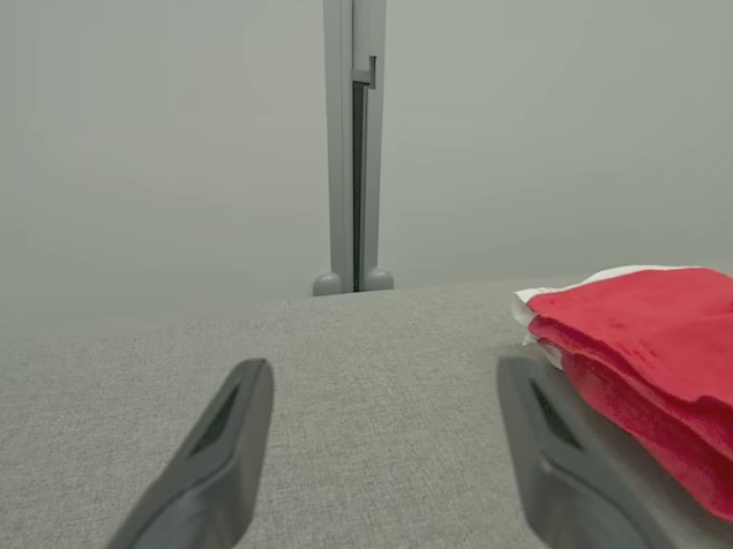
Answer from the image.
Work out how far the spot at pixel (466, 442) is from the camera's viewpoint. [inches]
10.0 inches

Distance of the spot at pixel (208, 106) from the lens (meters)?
0.664 meters

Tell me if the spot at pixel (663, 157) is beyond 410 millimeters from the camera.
yes

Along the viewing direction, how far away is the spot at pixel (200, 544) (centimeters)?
6.8 centimeters

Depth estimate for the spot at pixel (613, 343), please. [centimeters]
23.7 centimeters

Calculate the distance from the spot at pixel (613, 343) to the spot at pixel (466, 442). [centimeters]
7.9 centimeters

